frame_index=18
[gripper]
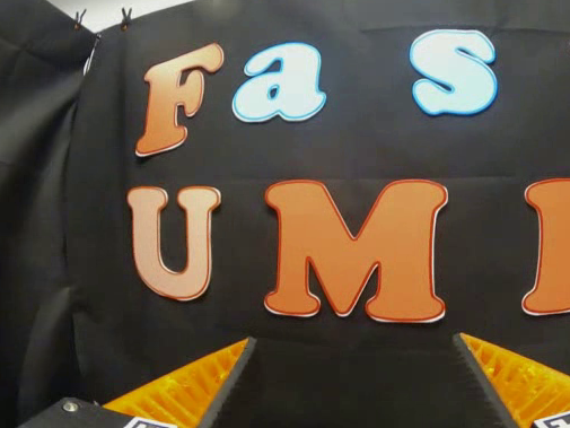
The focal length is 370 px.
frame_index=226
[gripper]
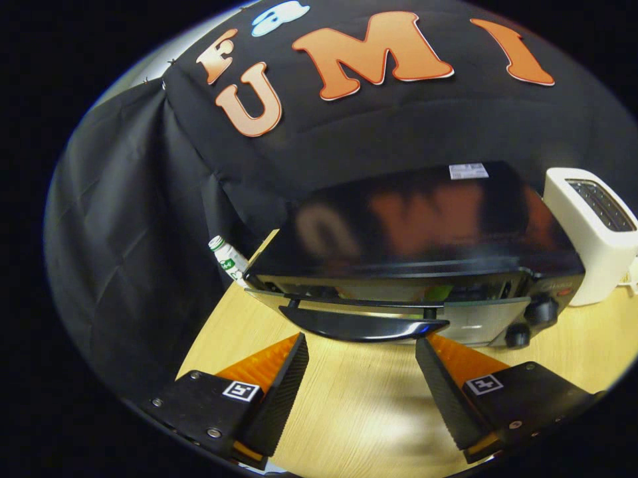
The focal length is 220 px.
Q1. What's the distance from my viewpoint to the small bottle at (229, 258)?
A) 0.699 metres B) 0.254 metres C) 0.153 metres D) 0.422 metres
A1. D

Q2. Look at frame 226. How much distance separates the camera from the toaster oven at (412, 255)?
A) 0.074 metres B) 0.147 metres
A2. B

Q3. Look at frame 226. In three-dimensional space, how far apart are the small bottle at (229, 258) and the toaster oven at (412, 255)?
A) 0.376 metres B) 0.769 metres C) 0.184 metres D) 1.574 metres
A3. A

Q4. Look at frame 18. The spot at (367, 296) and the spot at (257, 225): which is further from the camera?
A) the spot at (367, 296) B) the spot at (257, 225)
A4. B

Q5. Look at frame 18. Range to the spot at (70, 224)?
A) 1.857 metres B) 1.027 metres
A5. B

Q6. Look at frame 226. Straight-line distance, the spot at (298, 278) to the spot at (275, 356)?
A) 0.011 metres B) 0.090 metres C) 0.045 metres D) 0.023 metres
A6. B

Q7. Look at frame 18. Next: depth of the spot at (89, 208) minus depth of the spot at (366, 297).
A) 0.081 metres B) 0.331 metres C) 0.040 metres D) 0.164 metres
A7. B

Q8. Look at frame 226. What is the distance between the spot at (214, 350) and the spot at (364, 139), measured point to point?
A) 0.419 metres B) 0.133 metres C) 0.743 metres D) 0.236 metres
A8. C

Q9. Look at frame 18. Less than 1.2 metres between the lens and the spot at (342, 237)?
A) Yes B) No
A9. A

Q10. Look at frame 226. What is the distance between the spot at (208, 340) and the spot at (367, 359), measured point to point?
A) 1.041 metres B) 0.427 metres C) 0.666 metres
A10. B

